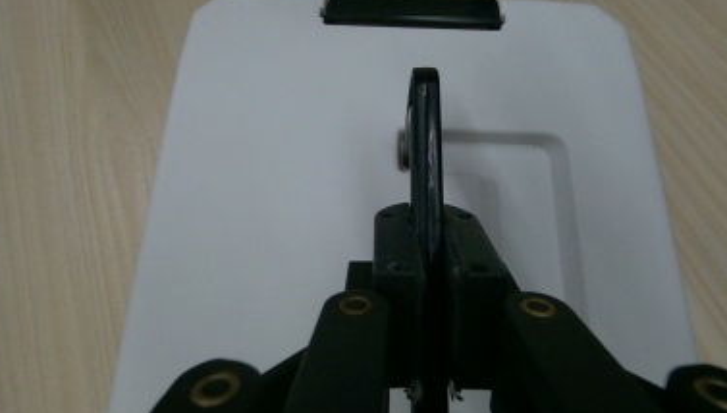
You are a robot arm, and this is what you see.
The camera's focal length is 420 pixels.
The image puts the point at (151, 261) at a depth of 148 mm.
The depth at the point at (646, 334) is 129 mm.
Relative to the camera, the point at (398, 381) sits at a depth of 77 mm.
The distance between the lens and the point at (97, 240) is 183 mm.
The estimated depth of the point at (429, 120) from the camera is 97 mm.
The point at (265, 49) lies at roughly 170 mm from the camera.
